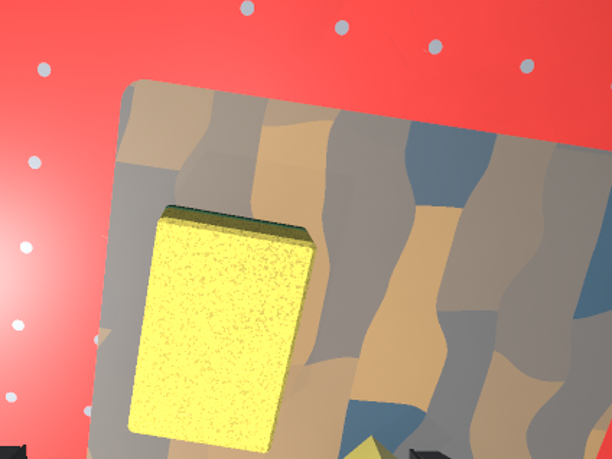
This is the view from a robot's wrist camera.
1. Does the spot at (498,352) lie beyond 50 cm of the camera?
nope
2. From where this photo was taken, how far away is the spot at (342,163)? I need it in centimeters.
roughly 25.1 cm
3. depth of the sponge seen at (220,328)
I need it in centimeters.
roughly 23.0 cm
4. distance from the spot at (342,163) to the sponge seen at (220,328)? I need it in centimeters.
roughly 8.9 cm
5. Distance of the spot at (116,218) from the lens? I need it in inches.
roughly 9.5 in
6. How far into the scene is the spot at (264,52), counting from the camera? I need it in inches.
roughly 9.3 in
